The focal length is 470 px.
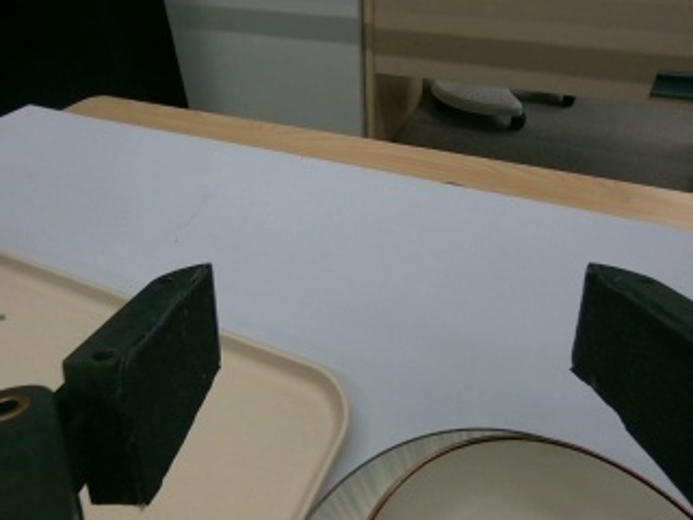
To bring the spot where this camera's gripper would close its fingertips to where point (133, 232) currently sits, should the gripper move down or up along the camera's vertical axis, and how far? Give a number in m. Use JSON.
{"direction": "up", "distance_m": 0.028}

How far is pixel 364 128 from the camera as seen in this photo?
1513mm

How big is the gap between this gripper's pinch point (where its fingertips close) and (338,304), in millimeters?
200

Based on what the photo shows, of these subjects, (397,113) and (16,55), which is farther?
(397,113)

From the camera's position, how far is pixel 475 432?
206mm

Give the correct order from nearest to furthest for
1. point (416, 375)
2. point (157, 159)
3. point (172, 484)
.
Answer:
1. point (172, 484)
2. point (416, 375)
3. point (157, 159)

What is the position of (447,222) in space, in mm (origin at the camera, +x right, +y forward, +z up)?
(80, 375, 30)

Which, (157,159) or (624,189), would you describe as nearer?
(624,189)

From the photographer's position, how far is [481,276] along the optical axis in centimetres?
32.4

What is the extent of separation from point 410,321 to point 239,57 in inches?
55.12

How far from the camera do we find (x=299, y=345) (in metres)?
0.285

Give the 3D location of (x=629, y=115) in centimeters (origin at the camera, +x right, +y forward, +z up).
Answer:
(107.5, 176.0, 54.8)

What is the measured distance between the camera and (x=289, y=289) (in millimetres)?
323

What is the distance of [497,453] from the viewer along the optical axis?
16.2 centimetres

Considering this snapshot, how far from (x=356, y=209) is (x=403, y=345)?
0.150 meters

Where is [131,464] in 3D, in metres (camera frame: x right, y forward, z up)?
(-0.030, 0.066, -0.029)

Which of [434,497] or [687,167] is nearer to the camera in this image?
[434,497]

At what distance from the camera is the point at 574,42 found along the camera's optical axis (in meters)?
1.160

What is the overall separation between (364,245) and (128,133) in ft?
1.119

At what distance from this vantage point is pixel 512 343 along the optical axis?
10.97 inches

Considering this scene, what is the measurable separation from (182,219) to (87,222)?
81mm

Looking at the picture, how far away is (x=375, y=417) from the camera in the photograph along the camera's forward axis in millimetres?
246

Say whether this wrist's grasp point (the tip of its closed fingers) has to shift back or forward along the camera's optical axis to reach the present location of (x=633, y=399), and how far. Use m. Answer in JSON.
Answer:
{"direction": "back", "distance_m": 0.030}

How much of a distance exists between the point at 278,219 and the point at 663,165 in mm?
1547

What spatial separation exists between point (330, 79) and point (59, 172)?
109.9 centimetres

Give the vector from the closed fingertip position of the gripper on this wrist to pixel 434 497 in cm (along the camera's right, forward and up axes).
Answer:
(2.0, 5.1, -7.6)

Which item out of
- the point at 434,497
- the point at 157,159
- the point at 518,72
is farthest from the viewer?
the point at 518,72
